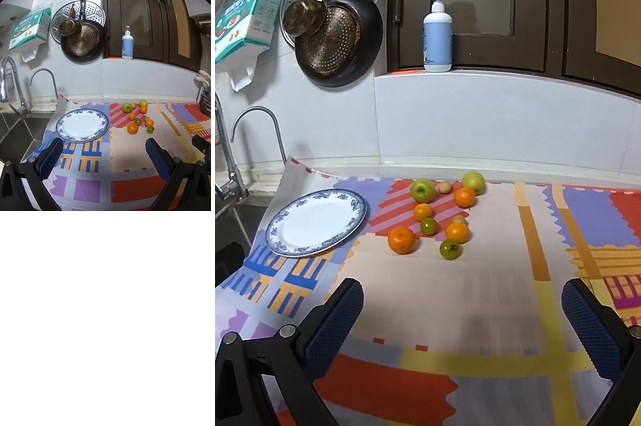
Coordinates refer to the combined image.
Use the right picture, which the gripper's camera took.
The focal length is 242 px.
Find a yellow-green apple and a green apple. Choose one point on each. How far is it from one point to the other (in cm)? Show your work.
Yellow-green apple: pixel (473, 182), depth ≈ 48.0 cm
Green apple: pixel (422, 189), depth ≈ 45.4 cm
Difference in the image plane ≈ 9.8 cm
Depth difference = 48.0 - 45.4 = 2.6 cm
Straight-line distance = √(difference in the image plane² + depth difference²) = √(9.8² + 2.6²) = 10.1 cm
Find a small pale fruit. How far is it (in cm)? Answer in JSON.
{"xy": [445, 187], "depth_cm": 50.0}
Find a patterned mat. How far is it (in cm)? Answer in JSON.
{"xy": [498, 291], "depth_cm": 29.8}
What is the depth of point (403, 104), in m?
0.47
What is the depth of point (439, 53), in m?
0.41
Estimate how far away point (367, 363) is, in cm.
20.3
